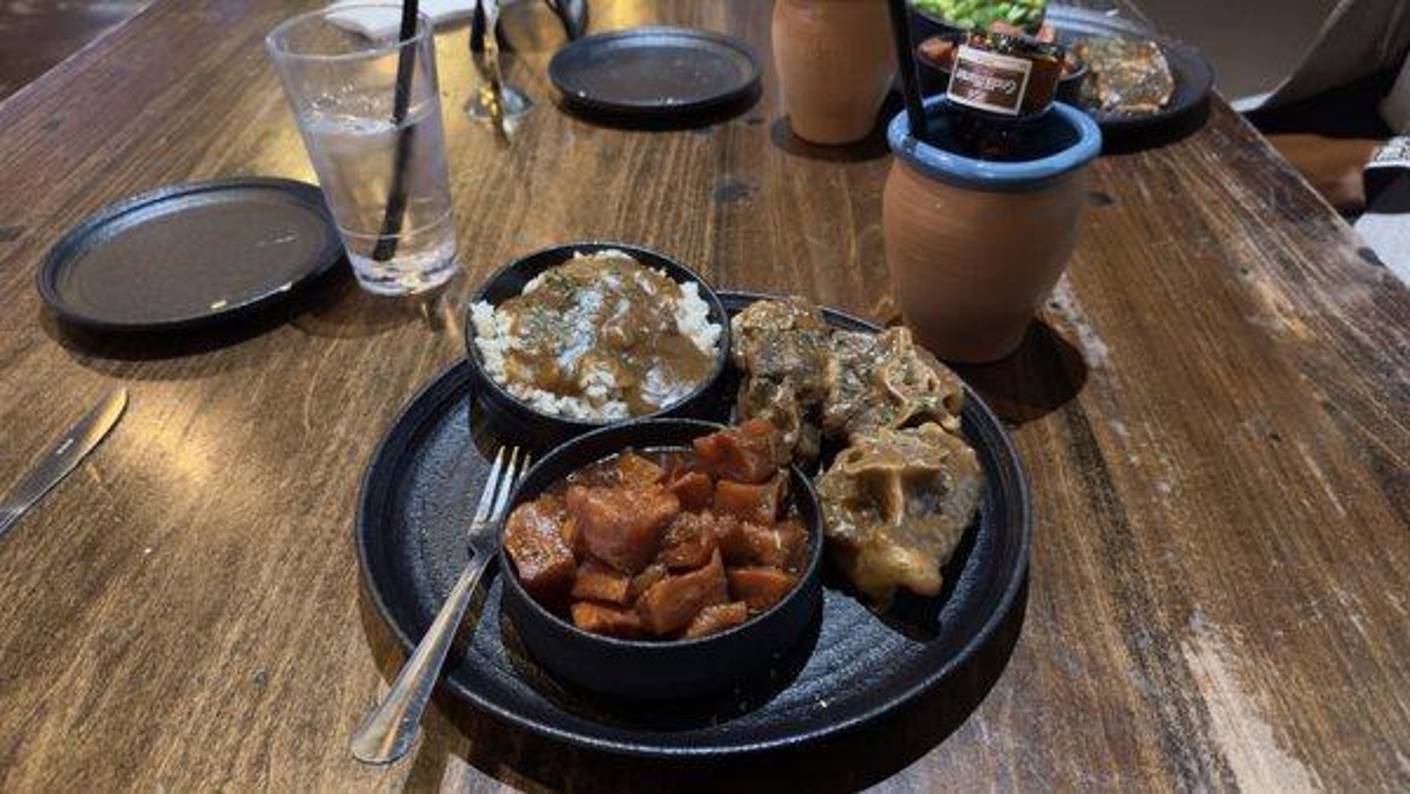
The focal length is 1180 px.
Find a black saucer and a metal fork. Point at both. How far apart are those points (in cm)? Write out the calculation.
Black saucer: pixel (191, 254), depth ≈ 70.5 cm
Metal fork: pixel (435, 642), depth ≈ 44.3 cm
Difference in the image plane ≈ 27.3 cm
Depth difference = 70.5 − 44.3 = 26.2 cm
Distance = √(difference in the image plane² + depth difference²) = √(27.3² + 26.2²) = 37.8 cm
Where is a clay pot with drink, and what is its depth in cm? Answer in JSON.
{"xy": [985, 200], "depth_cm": 56.7}
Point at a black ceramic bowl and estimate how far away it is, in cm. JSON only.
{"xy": [670, 654], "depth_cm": 41.8}
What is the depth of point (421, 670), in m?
0.43
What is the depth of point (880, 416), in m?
0.55
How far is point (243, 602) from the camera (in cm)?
50.2
